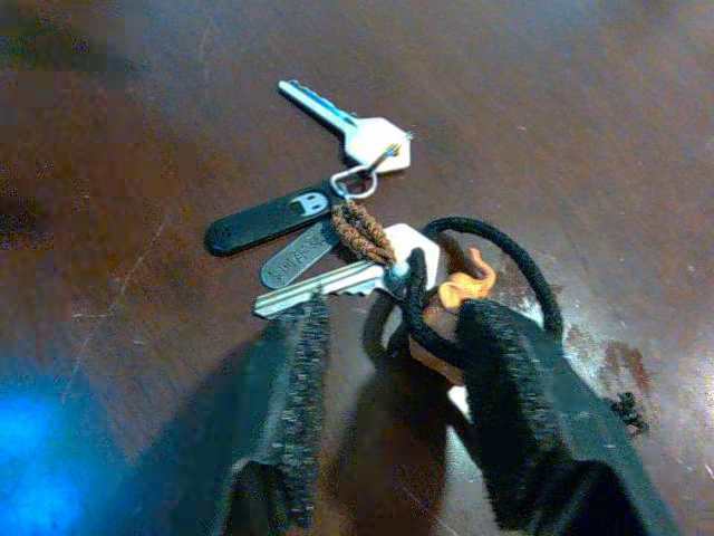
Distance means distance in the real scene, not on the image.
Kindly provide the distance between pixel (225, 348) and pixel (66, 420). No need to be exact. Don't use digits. Four centimetres.
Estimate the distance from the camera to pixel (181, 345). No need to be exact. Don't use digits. Twelve centimetres.
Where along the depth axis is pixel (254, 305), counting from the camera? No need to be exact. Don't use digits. Twelve centimetres.
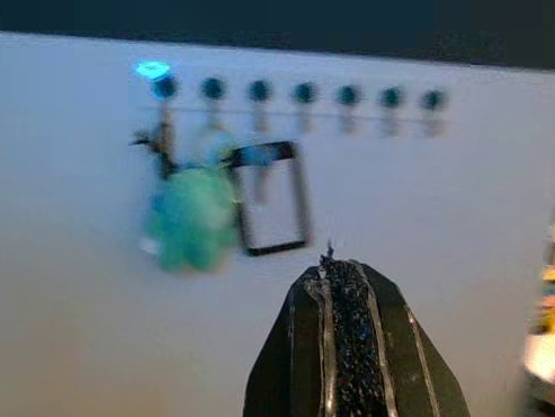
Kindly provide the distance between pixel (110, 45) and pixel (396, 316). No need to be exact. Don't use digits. Thirty-three centimetres.
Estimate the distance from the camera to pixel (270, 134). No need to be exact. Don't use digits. Thirty-seven centimetres.
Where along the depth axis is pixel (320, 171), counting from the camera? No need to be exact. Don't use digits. Thirty-eight centimetres.
